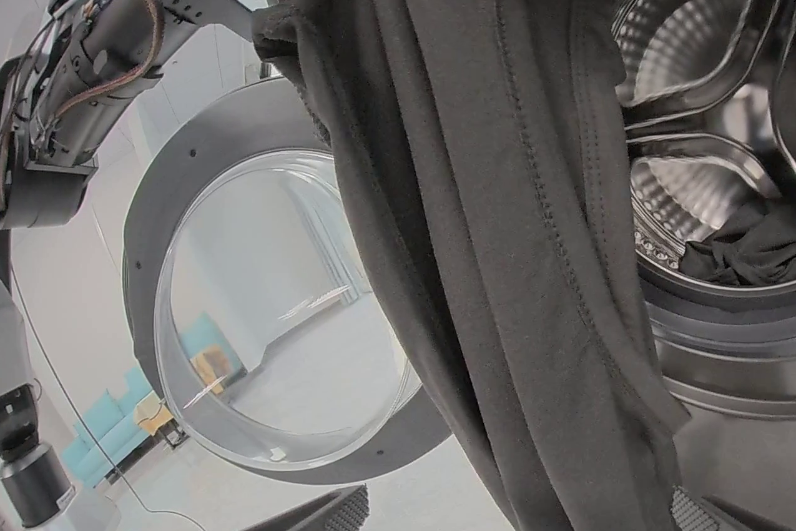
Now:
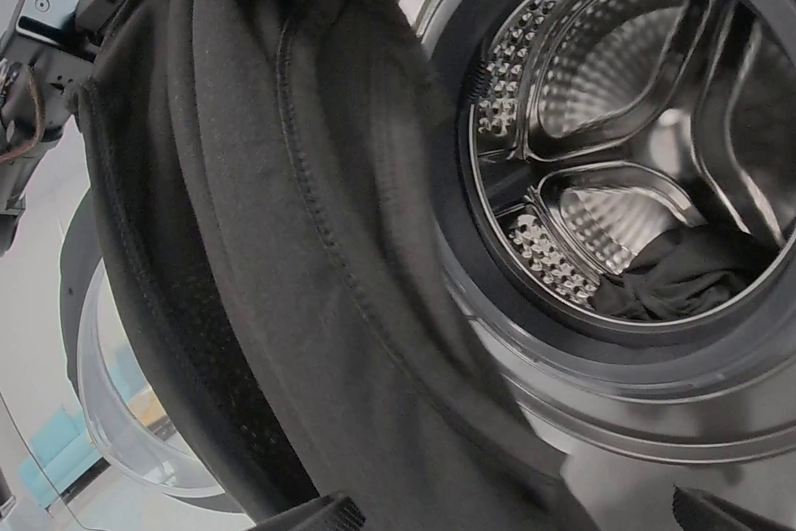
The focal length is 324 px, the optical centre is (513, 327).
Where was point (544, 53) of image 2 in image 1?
[615, 22]
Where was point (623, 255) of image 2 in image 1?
[692, 224]
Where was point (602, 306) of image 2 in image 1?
[691, 272]
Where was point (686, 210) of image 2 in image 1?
[760, 180]
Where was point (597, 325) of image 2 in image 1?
[692, 289]
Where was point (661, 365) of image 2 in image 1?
[769, 325]
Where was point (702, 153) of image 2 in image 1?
[779, 126]
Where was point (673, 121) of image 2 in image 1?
[745, 94]
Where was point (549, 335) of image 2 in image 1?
[650, 295]
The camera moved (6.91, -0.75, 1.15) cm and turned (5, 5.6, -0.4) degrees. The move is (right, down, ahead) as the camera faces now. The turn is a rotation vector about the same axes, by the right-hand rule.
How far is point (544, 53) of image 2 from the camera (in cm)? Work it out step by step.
Same point in image 1: (615, 22)
Lens distortion: too large to triangulate
Depth ≈ 38.5 cm
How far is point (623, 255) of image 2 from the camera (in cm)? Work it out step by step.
Same point in image 1: (692, 224)
Lens distortion: too large to triangulate
Depth ≈ 49.8 cm
